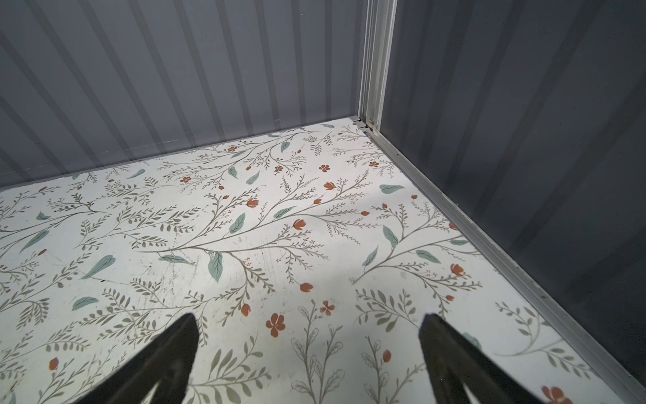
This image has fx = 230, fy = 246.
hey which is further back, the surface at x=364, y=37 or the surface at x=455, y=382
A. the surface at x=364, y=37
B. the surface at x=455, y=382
A
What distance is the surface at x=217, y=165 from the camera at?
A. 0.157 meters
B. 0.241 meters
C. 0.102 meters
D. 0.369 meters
D
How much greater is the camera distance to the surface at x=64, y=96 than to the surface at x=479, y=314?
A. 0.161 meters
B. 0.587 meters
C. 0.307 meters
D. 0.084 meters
A
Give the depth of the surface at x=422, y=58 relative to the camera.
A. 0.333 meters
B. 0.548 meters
A
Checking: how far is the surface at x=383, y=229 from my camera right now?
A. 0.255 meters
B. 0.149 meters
A
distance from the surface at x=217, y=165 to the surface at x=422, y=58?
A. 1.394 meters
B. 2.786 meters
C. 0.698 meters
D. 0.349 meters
D
